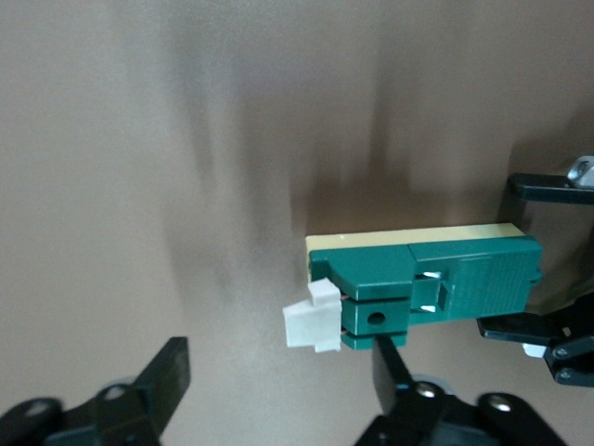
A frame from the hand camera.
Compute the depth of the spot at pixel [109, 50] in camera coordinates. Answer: 0.155 metres.
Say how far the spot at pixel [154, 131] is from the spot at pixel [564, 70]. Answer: 0.196 metres.
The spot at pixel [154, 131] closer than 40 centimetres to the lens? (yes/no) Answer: Yes.
